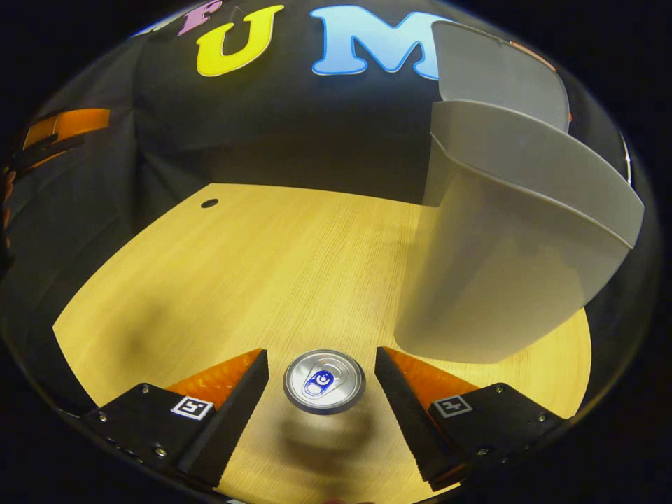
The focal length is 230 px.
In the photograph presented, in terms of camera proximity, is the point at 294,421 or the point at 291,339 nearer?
the point at 294,421

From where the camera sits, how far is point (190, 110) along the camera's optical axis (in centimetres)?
42.6

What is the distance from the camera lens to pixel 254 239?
0.439 metres

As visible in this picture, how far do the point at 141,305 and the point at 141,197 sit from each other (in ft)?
1.708

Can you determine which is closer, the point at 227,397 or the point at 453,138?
the point at 227,397

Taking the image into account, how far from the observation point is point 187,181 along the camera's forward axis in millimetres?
654

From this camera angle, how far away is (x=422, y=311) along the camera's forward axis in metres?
0.196

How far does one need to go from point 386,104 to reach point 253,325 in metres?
0.530

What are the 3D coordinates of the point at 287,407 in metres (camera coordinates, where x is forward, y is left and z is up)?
(0.196, 0.053, -0.206)

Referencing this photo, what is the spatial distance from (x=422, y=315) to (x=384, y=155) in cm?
42.0

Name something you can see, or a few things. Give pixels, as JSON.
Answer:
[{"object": "pop can", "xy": [324, 382]}]

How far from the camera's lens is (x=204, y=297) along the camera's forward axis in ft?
1.053

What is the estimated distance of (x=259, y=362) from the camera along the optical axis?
120 mm

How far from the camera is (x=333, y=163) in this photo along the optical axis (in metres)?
0.522

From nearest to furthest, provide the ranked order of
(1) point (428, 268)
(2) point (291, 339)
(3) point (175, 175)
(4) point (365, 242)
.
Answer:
(1) point (428, 268), (2) point (291, 339), (4) point (365, 242), (3) point (175, 175)

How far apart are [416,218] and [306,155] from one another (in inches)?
12.68

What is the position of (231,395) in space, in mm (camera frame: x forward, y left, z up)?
(78, 49, -79)

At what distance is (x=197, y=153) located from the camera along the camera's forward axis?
55.7cm
